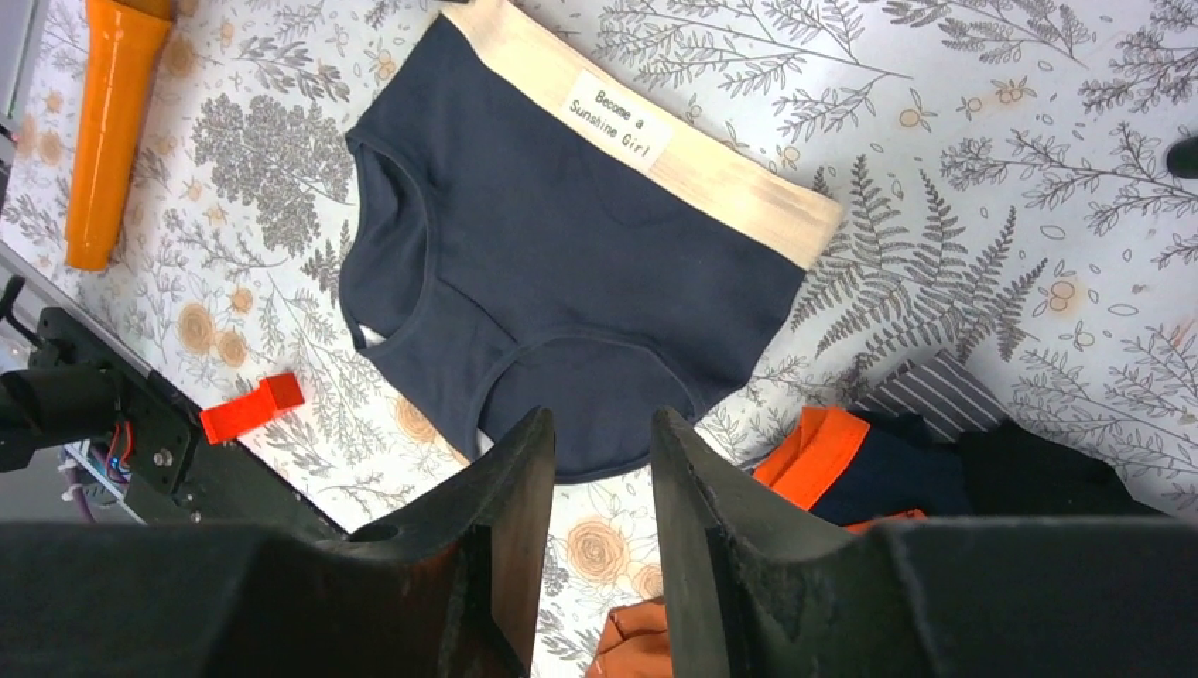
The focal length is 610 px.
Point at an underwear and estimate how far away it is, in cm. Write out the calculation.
Pixel: (555, 288)
Edge pixels: (440, 432), (643, 100)
Apparent span = √((643 - 440)² + (432 - 100)²) = 389 px
Real span ≈ 23.7 cm
Distance from the camera = focal length · real span / apparent span = 610 · 23.7 / 389 = 37.2 cm
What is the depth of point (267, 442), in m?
0.46
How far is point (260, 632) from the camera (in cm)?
3.2
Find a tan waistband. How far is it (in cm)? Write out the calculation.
Pixel: (780, 212)
Edge pixels: (614, 157), (649, 101)
Apparent span = √((649 - 614)² + (157 - 101)²) = 66 px
Real span ≈ 3.4 cm
Distance from the camera = focal length · real span / apparent span = 610 · 3.4 / 66 = 31.4 cm
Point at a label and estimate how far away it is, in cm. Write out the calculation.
Pixel: (605, 113)
Edge pixels: (600, 146), (632, 96)
Apparent span = √((632 - 600)² + (146 - 96)²) = 59 px
Real span ≈ 3.2 cm
Distance from the camera = focal length · real span / apparent span = 610 · 3.2 / 59 = 33.1 cm
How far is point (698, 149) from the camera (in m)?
0.32
